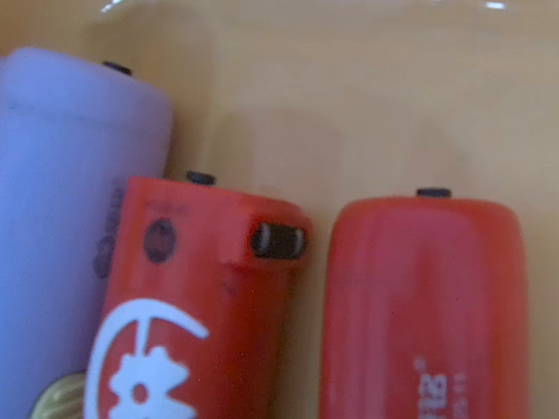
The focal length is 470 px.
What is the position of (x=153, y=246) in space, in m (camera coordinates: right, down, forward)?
(-0.023, 0.007, 0.103)

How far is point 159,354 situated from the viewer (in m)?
0.100

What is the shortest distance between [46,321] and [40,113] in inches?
1.62

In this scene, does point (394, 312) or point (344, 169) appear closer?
point (394, 312)

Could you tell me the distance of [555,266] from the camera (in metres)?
0.085

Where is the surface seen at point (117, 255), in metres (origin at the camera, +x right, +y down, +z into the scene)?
(-0.031, 0.009, 0.111)

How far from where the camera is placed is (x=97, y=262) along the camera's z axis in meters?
0.120

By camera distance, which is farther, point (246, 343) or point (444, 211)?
point (246, 343)

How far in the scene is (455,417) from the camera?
6.4cm

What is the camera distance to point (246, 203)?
9.9cm

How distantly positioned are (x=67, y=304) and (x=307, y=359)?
53 mm

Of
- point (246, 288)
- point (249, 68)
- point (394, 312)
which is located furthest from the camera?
point (249, 68)

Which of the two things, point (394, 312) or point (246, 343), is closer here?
point (394, 312)

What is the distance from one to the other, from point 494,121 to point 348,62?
3.6 cm

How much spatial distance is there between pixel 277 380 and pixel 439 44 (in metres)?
0.084

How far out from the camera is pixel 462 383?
0.211 feet

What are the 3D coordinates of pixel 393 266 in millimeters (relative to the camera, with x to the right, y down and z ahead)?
(18, 8, 72)

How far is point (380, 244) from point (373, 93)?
44 millimetres

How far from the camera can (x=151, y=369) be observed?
100 millimetres

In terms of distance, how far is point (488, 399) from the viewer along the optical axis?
0.207 feet

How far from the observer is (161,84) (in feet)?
0.446

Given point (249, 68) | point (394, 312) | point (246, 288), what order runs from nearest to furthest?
point (394, 312) < point (246, 288) < point (249, 68)
